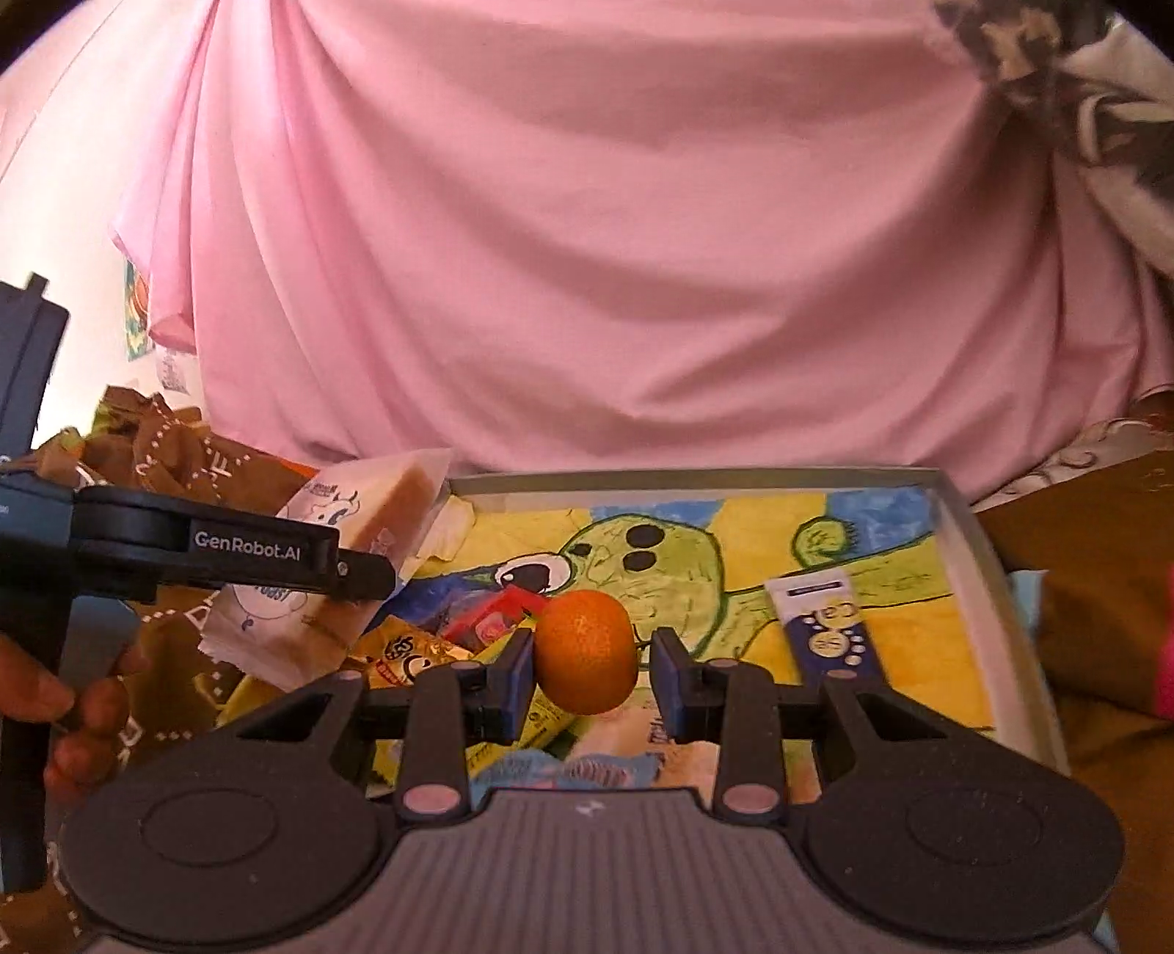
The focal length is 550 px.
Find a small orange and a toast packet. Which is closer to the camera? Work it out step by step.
Small orange: pixel (588, 650), depth ≈ 13.0 cm
Toast packet: pixel (353, 529), depth ≈ 21.6 cm
Depths: 13.0 < 21.6
Answer: small orange
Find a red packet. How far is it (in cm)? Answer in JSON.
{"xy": [492, 621], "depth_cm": 28.0}
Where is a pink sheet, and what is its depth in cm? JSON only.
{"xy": [588, 257], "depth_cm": 33.7}
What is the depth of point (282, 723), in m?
0.072
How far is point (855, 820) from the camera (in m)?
0.049
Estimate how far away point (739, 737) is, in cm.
7.1
